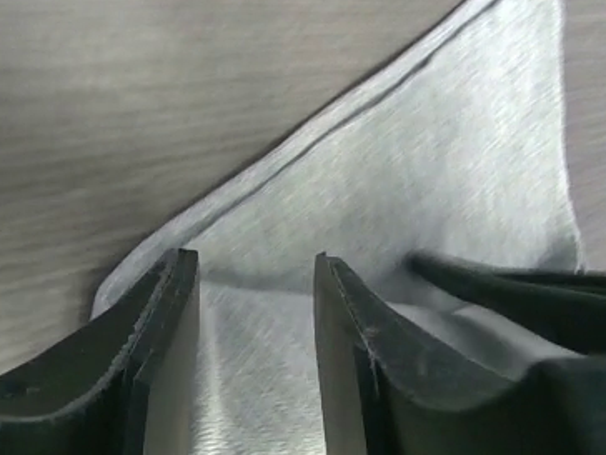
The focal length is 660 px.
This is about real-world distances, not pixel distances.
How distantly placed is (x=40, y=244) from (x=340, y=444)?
82mm

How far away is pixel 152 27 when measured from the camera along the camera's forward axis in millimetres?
149

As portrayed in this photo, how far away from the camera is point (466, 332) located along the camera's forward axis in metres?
0.223

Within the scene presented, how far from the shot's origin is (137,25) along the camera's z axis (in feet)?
0.479

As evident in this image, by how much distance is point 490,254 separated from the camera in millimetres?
292

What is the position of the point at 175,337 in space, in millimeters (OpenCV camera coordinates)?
(-22, 19, 112)

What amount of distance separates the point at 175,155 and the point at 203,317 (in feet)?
0.145

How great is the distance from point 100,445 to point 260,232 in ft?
0.431

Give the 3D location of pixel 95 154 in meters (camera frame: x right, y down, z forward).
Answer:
(-0.048, -0.017, 0.150)

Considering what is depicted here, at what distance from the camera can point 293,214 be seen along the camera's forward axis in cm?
20.1

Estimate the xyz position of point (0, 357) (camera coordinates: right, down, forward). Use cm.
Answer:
(-7.1, 3.0, 15.1)

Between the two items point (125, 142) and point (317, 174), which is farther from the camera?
point (317, 174)

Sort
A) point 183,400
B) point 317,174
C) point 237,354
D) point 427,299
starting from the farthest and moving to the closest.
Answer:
point 427,299, point 317,174, point 237,354, point 183,400

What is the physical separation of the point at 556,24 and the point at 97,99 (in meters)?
0.202

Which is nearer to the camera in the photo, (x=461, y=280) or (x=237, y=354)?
(x=237, y=354)

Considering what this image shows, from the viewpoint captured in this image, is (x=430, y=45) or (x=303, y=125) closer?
(x=303, y=125)

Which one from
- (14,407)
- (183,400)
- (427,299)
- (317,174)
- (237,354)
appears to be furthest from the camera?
(427,299)

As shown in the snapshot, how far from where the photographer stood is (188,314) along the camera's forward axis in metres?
0.137

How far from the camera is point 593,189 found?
1.139 ft

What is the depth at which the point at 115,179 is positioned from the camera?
156 mm

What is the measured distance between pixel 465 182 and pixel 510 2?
70 millimetres

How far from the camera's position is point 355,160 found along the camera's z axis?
21.2 cm

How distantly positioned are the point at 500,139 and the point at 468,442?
23.8 centimetres
